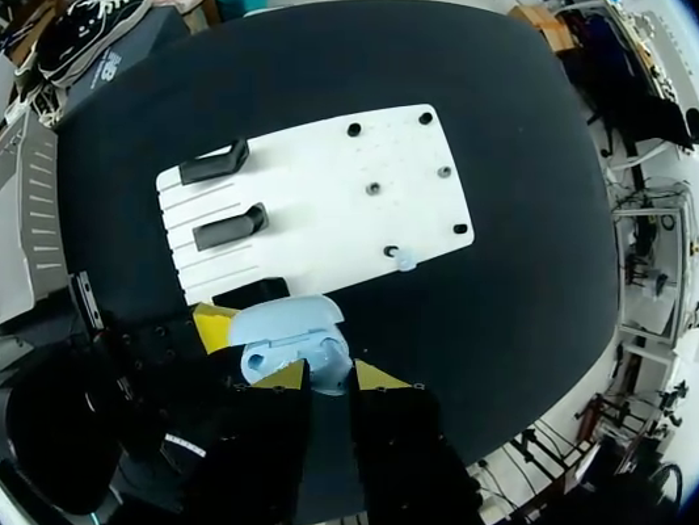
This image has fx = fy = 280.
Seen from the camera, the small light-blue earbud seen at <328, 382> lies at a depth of 10.9 centimetres.
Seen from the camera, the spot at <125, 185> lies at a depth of 21.4 centimetres.
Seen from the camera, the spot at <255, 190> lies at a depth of 23.4 centimetres.
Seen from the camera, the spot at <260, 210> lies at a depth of 20.2 centimetres.
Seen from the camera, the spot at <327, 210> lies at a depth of 24.7 centimetres.
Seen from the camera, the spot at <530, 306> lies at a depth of 31.5 centimetres.
